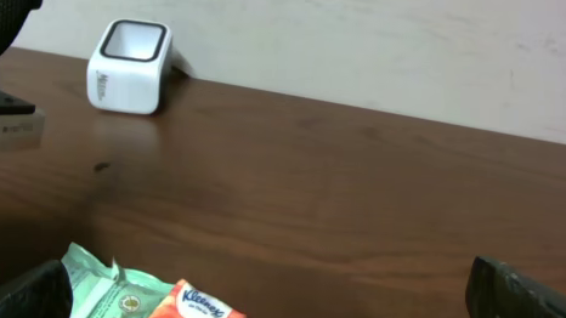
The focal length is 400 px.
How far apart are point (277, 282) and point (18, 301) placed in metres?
0.245

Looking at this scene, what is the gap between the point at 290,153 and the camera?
1.527 feet

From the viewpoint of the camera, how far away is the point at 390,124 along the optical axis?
577 mm

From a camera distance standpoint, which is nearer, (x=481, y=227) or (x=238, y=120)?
(x=481, y=227)

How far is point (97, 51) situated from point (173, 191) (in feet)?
0.721

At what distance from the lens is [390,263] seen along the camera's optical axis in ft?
1.116

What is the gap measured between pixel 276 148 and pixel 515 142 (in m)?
0.369

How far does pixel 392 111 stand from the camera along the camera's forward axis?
59.9 centimetres

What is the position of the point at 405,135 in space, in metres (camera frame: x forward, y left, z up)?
(0.553, -0.168, 0.033)

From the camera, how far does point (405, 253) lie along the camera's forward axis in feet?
1.163

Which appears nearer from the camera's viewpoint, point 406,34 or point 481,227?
point 481,227

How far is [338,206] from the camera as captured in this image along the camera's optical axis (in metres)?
0.395

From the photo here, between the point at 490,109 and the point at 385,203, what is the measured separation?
283mm

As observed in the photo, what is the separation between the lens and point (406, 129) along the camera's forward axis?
0.570 metres

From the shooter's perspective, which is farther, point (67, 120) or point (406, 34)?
point (406, 34)

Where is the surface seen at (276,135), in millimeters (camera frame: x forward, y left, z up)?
(497, 9, 30)

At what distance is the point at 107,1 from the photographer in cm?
55.9

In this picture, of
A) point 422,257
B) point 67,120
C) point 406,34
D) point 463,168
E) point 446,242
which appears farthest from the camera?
point 406,34

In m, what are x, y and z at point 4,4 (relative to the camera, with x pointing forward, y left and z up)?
(0.156, 0.117, 0.065)

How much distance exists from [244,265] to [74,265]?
12.3 centimetres

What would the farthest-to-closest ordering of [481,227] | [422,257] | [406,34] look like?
[406,34], [481,227], [422,257]

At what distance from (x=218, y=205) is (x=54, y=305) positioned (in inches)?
11.04

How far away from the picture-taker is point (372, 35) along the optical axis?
54.5cm
